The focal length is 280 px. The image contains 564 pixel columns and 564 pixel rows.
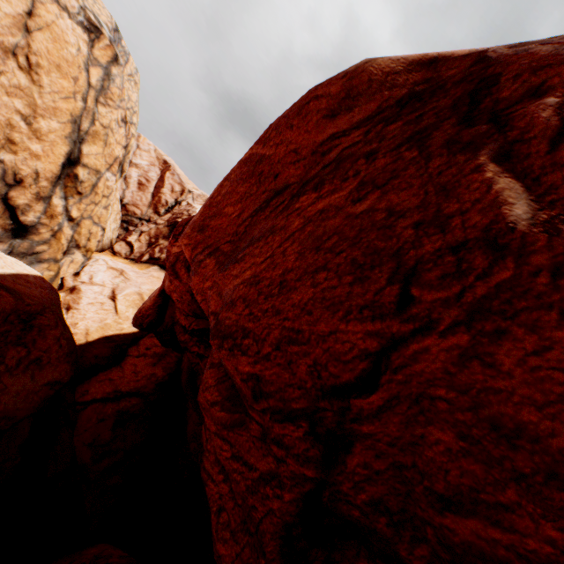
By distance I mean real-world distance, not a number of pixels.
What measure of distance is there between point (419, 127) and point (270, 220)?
2539mm

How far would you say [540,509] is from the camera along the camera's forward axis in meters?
2.19

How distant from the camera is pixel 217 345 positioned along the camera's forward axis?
4465mm

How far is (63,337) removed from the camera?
6.59 m

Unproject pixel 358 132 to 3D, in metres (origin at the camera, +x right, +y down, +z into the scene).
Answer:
(1.21, -2.37, 4.47)

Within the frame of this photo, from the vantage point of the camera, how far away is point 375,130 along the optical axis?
4336mm

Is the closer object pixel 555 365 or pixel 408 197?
pixel 555 365

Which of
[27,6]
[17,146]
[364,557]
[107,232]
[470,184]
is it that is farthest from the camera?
[107,232]

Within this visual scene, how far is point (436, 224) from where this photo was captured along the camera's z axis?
315cm

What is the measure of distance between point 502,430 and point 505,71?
466cm

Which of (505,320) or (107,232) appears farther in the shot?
(107,232)

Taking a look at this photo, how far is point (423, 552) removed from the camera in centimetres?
294

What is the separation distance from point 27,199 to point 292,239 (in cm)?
1969

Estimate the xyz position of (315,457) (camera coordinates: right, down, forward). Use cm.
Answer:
(43, 222, 356)

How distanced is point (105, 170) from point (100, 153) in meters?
1.35

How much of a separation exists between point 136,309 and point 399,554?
2303cm

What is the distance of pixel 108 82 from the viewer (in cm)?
1855

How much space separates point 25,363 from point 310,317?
6697 millimetres

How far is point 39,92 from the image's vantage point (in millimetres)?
14805

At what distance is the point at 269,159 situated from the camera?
5.17m

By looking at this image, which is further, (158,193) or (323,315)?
(158,193)

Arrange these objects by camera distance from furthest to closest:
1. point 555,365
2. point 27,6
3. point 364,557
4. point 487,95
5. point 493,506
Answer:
point 27,6 → point 487,95 → point 364,557 → point 493,506 → point 555,365

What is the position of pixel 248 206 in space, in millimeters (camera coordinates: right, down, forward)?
(-640, -1422, 5320)
